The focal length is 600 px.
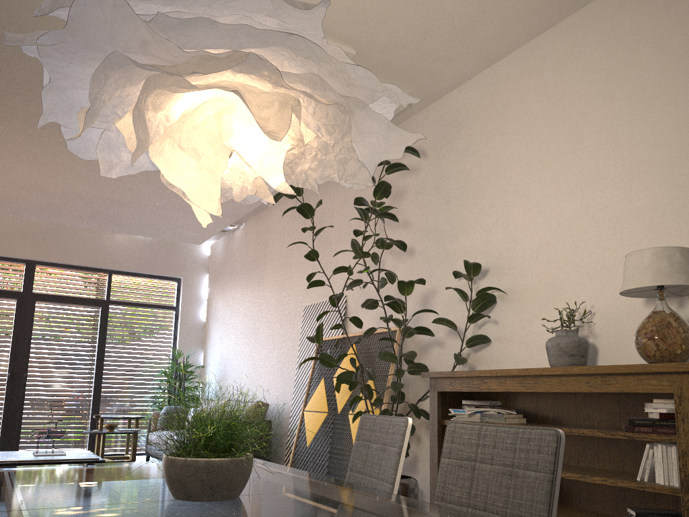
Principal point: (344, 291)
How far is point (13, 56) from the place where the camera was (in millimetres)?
4431

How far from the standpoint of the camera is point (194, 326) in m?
10.0

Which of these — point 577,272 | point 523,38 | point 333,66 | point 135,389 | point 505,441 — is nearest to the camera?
point 333,66

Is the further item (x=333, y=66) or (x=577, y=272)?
(x=577, y=272)

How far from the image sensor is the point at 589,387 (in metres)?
3.09

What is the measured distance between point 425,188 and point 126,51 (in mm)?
4008

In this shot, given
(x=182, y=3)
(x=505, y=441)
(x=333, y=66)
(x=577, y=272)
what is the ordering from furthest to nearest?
(x=577, y=272), (x=505, y=441), (x=333, y=66), (x=182, y=3)

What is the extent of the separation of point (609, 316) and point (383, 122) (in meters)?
2.41

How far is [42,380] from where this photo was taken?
8.92 metres

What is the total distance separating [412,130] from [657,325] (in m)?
3.17

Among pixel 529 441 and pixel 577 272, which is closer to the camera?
pixel 529 441

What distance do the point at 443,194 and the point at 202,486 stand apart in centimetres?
391

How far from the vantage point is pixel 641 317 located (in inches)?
131

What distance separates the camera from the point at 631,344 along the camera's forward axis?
11.1ft

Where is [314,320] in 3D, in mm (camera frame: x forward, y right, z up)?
(6659, -335, -329)

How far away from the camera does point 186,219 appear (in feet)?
27.9

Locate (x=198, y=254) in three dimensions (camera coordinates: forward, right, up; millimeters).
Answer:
(10254, -2519, 640)

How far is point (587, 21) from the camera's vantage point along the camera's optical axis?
389 centimetres

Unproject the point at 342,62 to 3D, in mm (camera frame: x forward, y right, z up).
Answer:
(1411, -6, 542)

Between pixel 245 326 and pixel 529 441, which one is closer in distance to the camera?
pixel 529 441

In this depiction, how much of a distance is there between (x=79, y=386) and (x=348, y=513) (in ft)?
29.0

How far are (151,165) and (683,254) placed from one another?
2.50 metres

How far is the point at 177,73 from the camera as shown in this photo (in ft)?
4.07
